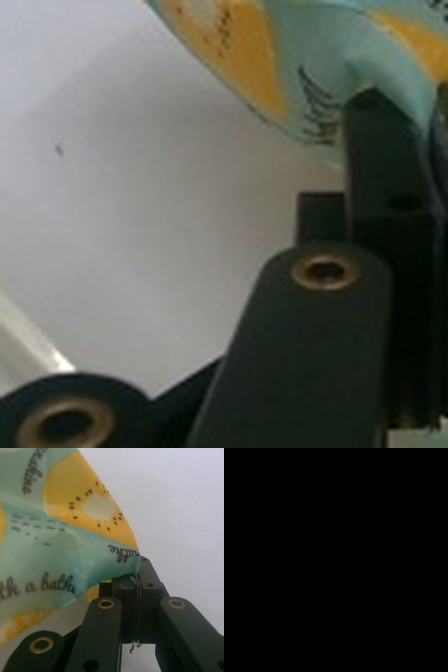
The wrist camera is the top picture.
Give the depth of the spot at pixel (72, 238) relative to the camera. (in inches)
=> 8.3 inches
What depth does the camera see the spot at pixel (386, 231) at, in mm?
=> 85 millimetres
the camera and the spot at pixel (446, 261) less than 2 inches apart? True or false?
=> false
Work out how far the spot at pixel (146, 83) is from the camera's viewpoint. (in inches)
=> 9.1 inches
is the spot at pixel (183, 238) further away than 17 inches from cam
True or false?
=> false
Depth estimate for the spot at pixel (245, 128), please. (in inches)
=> 9.0 inches
